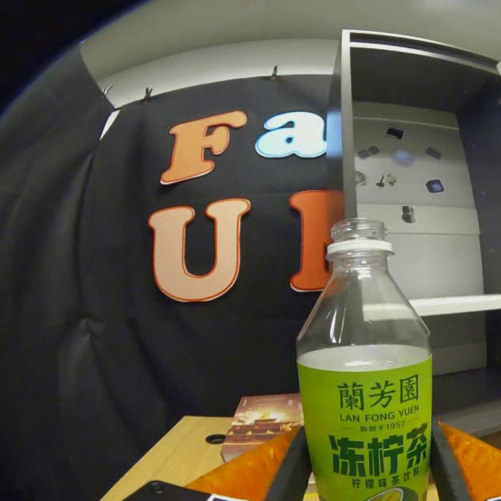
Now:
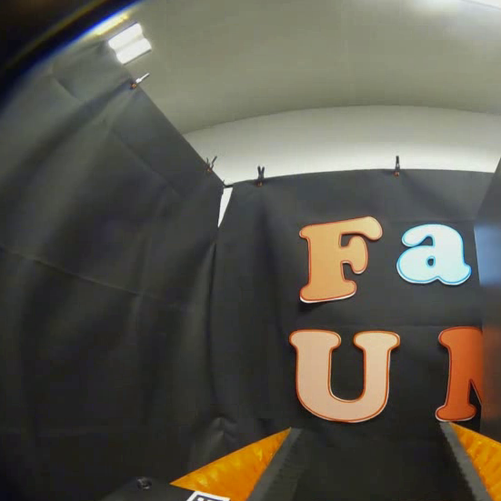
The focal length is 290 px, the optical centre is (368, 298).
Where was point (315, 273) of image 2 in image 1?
[177, 158]
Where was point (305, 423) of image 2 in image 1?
[164, 312]
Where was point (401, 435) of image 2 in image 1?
[255, 311]
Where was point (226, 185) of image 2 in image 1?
[115, 108]
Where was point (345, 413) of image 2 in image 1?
[198, 291]
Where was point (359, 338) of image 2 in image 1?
[211, 208]
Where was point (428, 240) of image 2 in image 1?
[289, 124]
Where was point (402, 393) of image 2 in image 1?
[252, 260]
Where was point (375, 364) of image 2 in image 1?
[226, 232]
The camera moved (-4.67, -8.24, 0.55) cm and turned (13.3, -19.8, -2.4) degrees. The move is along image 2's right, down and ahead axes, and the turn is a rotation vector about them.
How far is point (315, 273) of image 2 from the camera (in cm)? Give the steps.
Same point in image 1: (177, 158)
Lens distortion: too large to triangulate
Depth by eye ≈ 31.9 cm
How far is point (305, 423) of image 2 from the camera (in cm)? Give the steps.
Same point in image 1: (164, 312)
Lens distortion: too large to triangulate
Depth by eye ≈ 27.6 cm
